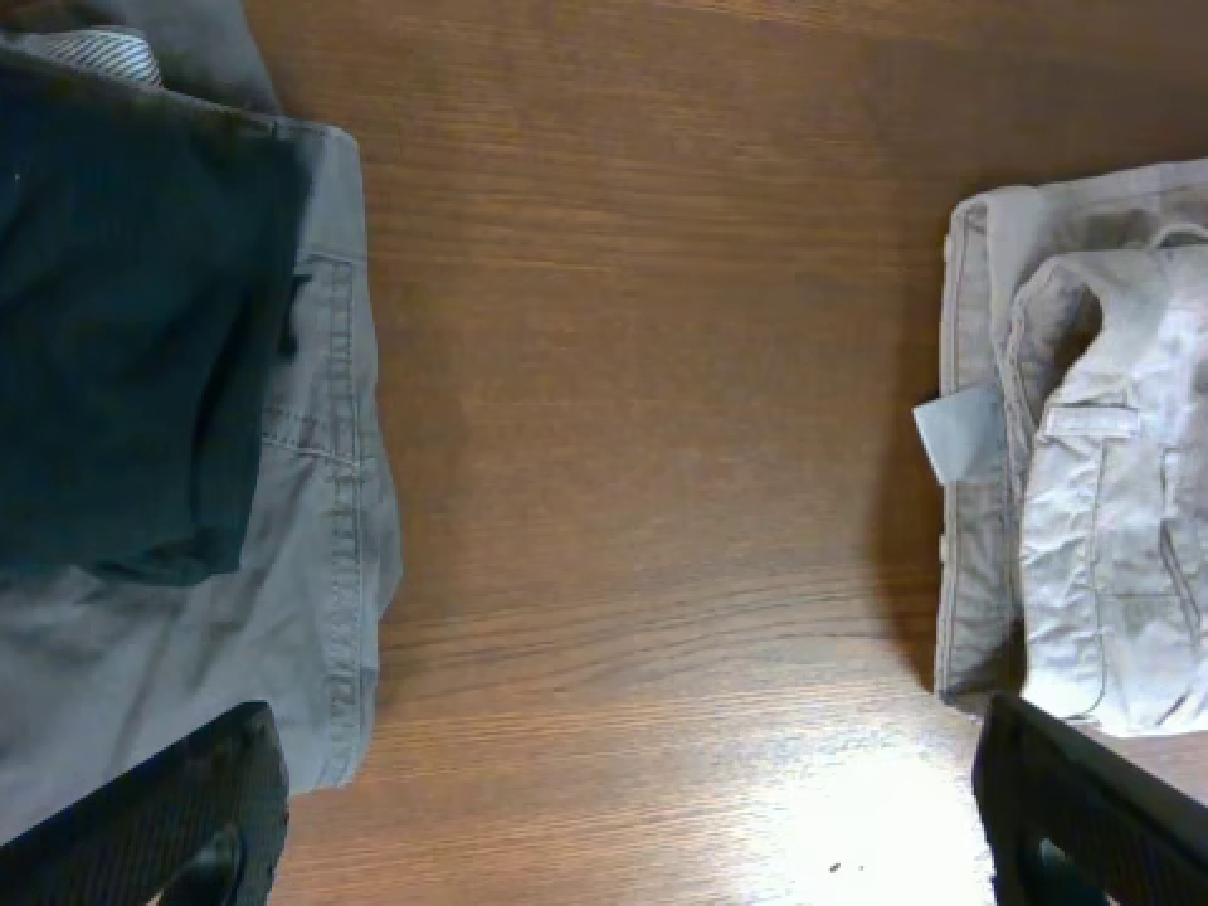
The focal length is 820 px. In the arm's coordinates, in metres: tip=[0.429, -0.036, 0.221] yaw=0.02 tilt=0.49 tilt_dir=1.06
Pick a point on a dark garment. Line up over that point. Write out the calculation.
Dark garment: pixel (66, 212)
Spot straight below the gripper: (477, 519)
Offset right in the image ≈ -0.111 m
Offset up in the image ≈ 0.090 m
Image right, in the arm's axes = (cos(yaw), sin(yaw)) = (cos(0.02), sin(0.02)) = (1.000, 0.020)
Image up, in the arm's axes = (-sin(yaw), cos(yaw)) = (-0.020, 1.000)
Move = offset right × image right + offset up × image up = -0.111 × (1.000, 0.020) + 0.090 × (-0.020, 1.000) = (-0.113, 0.088) m
Target = tip + move = (0.429, -0.036) + (-0.113, 0.088) = (0.316, 0.052) m
Distance to move = √((-0.113)² + 0.088²) = 0.143 m
Lined up before moving (within 0.02 m)? 0.143 ≥ 0.02, so no
